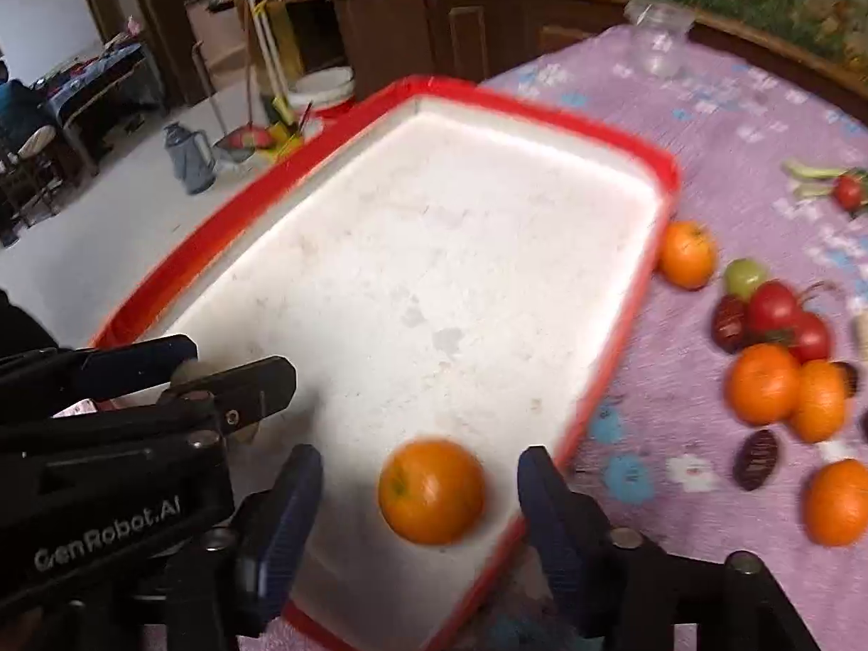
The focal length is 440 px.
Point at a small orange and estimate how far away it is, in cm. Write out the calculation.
Location: (431, 485)
Edges: (378, 491), (484, 491)
Span in pixels = 484 - 378 = 106 px
True span ~ 3.4 cm
Distance = focal length * true span / span in pixels = 440 * 3.4 / 106 = 14.1 cm
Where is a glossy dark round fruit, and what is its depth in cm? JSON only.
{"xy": [758, 453], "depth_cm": 13.1}
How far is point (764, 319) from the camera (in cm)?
14.6
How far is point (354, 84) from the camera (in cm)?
153.9
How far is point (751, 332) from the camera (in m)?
0.153
